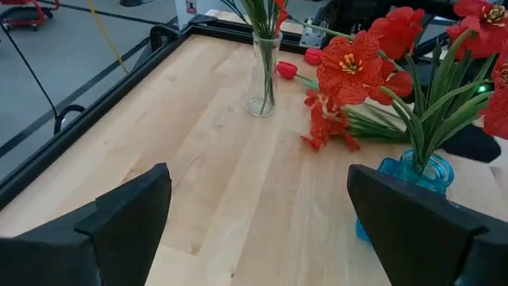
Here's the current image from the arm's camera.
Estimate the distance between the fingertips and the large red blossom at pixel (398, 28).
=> ~158 mm
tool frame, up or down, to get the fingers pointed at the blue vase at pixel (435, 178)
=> down
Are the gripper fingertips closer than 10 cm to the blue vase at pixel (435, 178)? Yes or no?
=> no
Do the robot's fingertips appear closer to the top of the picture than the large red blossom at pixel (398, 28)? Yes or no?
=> no
